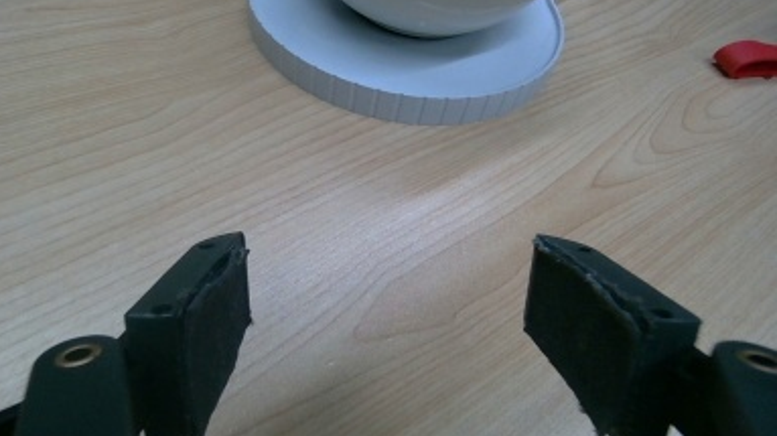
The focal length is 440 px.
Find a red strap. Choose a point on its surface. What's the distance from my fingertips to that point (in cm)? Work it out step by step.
Where the fingertips would meet: pixel (384, 266), depth ≈ 11.4 cm
Red strap: pixel (747, 59), depth ≈ 24.1 cm
Ahead = object depth - fingertip depth = 24.1 - 11.4 = 12.7 cm
Right of the fingertips ≈ 21.0 cm
Down from the fingertips ≈ -10.5 cm
Straight-line distance = √(ahead² + right² + down²) = √(12.7² + 21.0² + (-10.5)²) = 26.7 cm
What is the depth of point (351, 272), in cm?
15.5
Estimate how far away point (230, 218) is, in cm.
16.2
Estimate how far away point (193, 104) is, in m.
0.191
